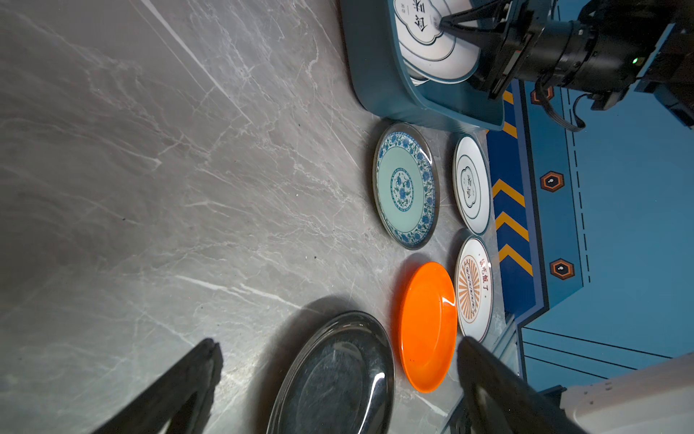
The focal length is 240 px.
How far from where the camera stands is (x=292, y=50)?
22.2 cm

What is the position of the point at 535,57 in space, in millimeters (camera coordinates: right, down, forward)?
(220, -162, 271)

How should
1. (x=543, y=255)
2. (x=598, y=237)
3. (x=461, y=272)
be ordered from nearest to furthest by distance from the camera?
(x=461, y=272), (x=598, y=237), (x=543, y=255)

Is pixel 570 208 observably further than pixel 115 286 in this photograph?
Yes

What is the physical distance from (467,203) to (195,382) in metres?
0.494

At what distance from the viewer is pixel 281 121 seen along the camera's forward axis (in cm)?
20.9

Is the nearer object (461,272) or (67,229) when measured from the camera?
(67,229)

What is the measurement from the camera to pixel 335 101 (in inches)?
10.04

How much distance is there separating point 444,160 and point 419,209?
0.135 metres

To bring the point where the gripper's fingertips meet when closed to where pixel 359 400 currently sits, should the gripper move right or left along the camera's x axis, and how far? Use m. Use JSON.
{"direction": "right", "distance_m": 0.022}

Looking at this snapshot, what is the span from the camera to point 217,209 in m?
0.169

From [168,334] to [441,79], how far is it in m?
0.348

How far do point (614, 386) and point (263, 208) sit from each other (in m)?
0.462

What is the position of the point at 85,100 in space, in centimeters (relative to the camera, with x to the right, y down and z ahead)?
(-13.4, -5.6, 12.9)

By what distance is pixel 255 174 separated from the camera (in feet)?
0.623

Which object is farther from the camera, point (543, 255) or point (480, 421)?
point (543, 255)

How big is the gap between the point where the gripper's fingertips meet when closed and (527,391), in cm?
6.0

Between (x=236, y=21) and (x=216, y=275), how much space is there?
0.180 m

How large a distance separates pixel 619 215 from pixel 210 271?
0.764 meters

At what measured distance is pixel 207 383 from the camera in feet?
0.270

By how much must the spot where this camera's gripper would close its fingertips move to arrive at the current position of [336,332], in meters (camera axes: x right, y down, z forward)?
(-0.001, 0.049, 0.123)

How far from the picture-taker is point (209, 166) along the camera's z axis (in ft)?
0.550

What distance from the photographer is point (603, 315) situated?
0.537m

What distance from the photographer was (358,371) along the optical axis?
247 millimetres

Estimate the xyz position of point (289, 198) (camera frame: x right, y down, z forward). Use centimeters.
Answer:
(-4.2, -1.2, 20.8)

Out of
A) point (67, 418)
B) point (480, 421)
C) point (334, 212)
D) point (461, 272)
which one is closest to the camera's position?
point (480, 421)

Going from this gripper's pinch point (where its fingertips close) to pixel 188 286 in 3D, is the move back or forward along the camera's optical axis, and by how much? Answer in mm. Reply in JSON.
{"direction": "forward", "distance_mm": 60}
